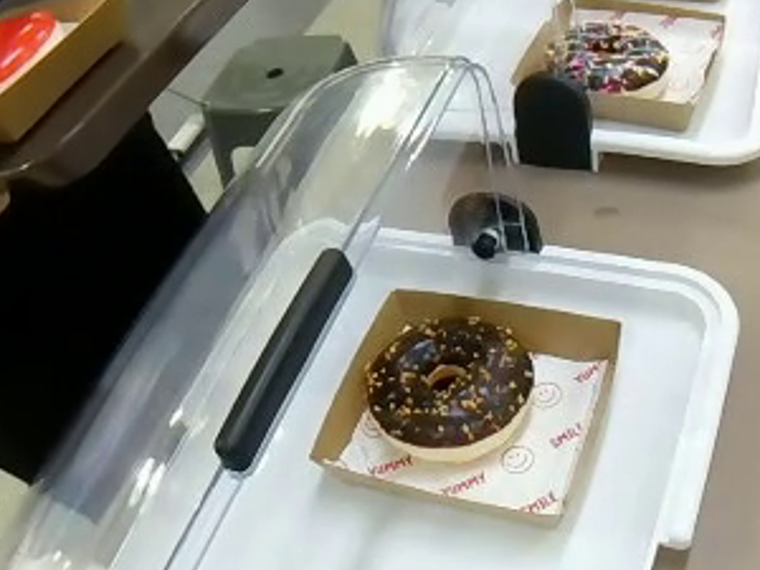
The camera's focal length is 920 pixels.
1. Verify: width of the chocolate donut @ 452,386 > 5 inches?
Nope.
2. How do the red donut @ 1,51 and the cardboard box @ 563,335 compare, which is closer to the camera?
The red donut, by the look of it.
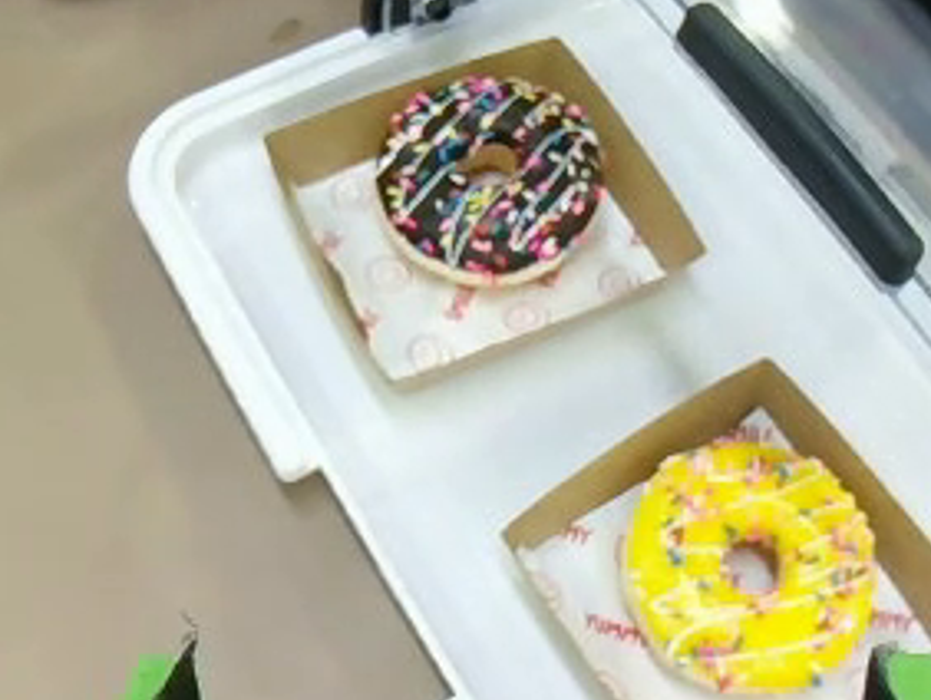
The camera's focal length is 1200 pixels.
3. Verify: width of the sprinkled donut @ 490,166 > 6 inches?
Nope.
